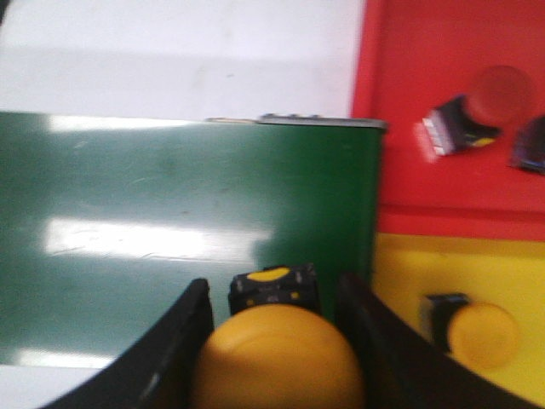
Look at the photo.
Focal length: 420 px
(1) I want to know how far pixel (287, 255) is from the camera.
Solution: 24.8 cm
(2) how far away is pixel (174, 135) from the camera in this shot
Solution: 25.7 cm
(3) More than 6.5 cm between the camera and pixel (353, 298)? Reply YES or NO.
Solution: YES
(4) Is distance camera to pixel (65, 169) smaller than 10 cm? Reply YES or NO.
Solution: NO
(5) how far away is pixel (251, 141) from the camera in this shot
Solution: 25.6 cm
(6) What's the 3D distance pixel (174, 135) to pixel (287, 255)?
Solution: 10.0 cm
